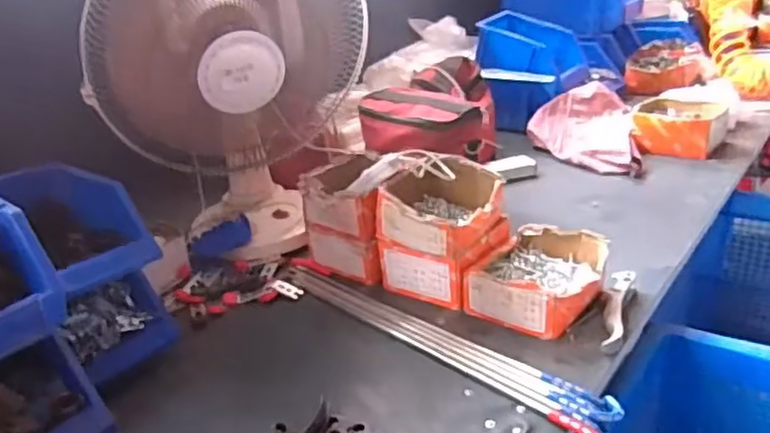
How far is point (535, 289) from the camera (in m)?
0.831
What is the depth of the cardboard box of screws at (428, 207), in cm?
91.4
